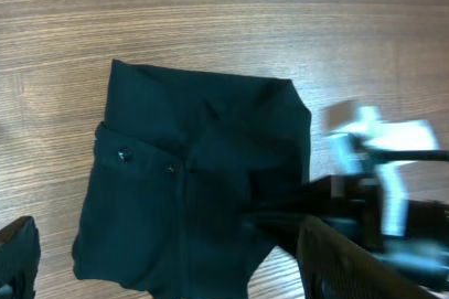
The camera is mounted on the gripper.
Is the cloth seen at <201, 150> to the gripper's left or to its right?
Right.
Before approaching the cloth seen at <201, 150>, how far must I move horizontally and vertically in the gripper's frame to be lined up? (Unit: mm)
Right 28 mm and down 111 mm.
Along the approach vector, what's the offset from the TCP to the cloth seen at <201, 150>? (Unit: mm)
213 mm.
